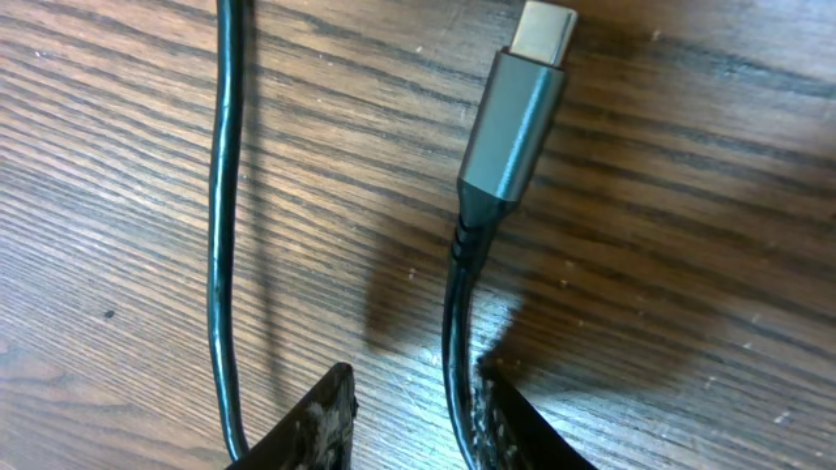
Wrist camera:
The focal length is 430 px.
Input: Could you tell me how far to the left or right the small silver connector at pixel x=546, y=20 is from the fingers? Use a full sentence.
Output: Measured left/right from the fingertips, the small silver connector at pixel x=546, y=20 sits 1.9 cm to the right.
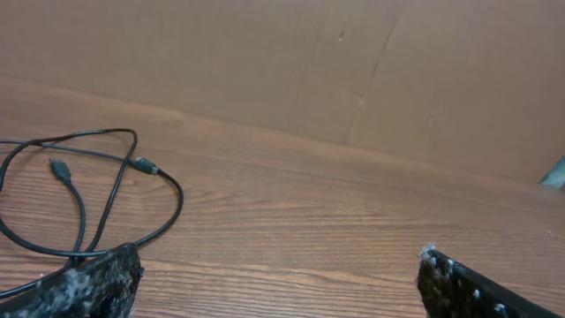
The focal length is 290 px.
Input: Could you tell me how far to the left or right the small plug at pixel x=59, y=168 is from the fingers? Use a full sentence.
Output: Measured left/right from the fingertips, the small plug at pixel x=59, y=168 sits 26.4 cm to the left.
